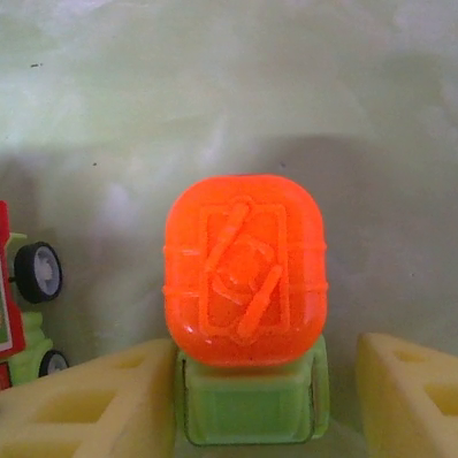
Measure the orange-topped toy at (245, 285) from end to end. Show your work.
Physical span ≈ 2.8 cm
Edges: (242, 176), (248, 365)
Span in pixels = √((248 − 242)² + (365 − 176)²) = 189 px
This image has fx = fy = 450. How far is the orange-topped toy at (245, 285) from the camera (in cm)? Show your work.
Distance = focal length × physical span ÷ span in pixels = 450 × 2.8 ÷ 189 = 6.7 cm
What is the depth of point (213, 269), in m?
0.066
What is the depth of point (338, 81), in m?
0.108
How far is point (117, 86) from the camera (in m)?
0.110
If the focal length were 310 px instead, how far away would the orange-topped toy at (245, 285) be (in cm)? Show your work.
Distance = focal length × physical span ÷ span in pixels = 310 × 2.8 ÷ 189 = 4.6 cm
